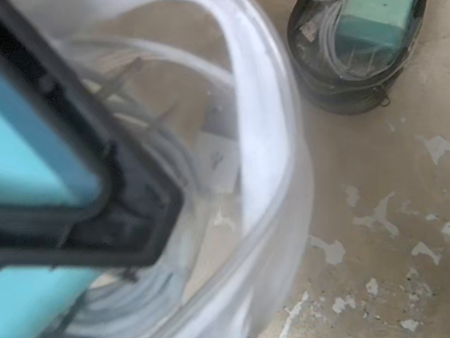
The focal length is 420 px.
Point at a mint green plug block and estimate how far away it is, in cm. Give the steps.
Location: (374, 21)
Edges: (344, 7), (409, 22)
Size in the image = sqrt((409 - 344)^2 + (22 - 7)^2) = 67 px
Physical size: about 4.1 cm
Distance = focal length * physical size / size in the image = 420 * 4.1 / 67 = 25.7 cm
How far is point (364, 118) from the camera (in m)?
0.28
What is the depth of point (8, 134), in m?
0.08
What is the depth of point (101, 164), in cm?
7.6
